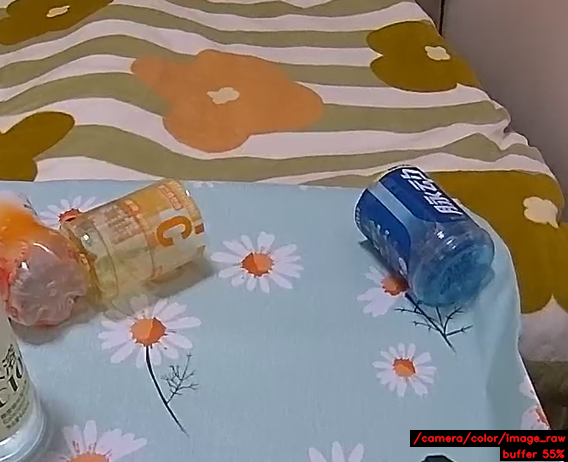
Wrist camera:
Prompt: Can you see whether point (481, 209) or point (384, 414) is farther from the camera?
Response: point (481, 209)

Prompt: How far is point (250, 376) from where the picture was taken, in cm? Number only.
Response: 37.8

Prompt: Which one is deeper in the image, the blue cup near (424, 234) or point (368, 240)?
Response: point (368, 240)

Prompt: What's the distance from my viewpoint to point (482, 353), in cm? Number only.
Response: 40.3

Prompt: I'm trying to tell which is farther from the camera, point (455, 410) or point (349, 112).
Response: point (349, 112)

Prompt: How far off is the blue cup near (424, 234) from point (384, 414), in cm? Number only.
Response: 12.1

